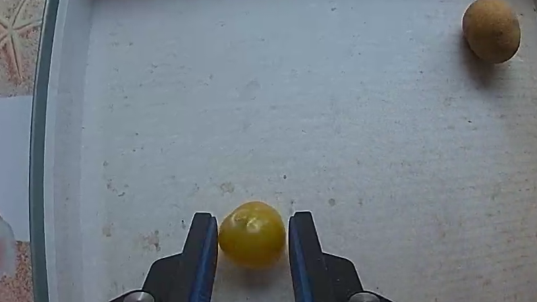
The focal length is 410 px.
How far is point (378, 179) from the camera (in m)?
0.142
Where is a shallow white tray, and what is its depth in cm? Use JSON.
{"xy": [266, 43], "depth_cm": 15.5}
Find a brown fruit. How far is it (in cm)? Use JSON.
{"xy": [489, 22], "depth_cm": 13.3}
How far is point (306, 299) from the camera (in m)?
0.083
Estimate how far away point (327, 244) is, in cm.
13.9
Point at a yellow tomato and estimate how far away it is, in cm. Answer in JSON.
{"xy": [251, 233], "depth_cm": 12.3}
